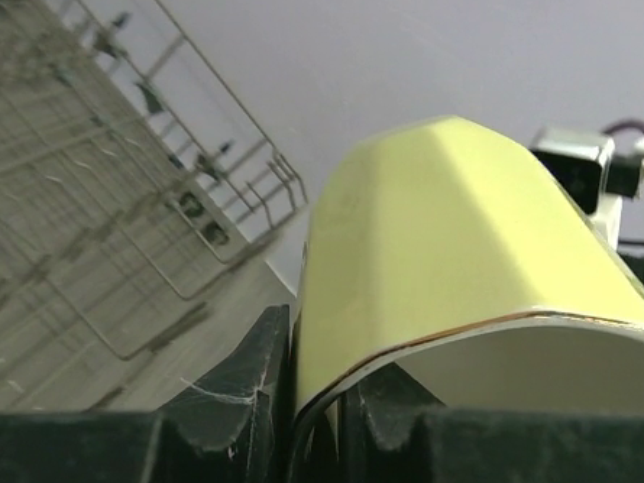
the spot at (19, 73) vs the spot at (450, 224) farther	The spot at (19, 73)
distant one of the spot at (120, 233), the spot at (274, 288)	The spot at (274, 288)
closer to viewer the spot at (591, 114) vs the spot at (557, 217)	The spot at (557, 217)
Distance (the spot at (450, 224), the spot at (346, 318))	1 inch
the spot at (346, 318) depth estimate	4 inches
